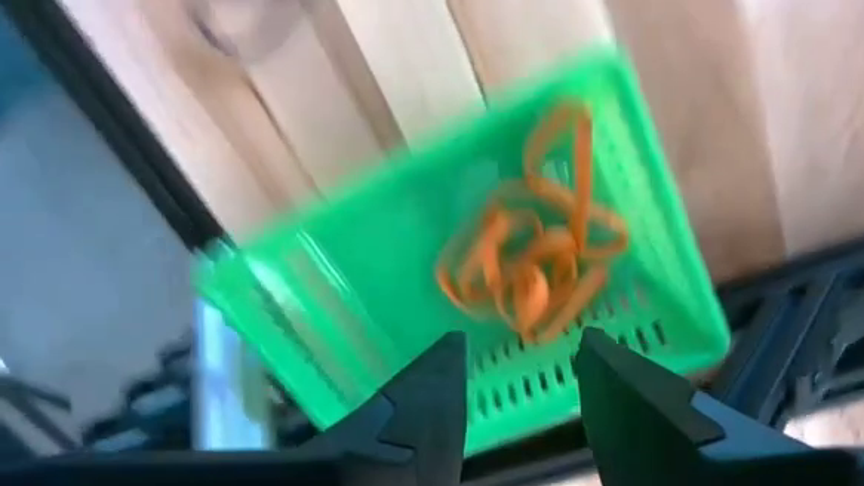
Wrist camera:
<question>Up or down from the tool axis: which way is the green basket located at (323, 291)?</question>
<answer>Down</answer>
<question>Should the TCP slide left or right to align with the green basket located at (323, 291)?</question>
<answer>Left</answer>
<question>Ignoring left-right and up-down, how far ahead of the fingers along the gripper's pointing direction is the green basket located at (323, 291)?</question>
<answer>4 inches</answer>
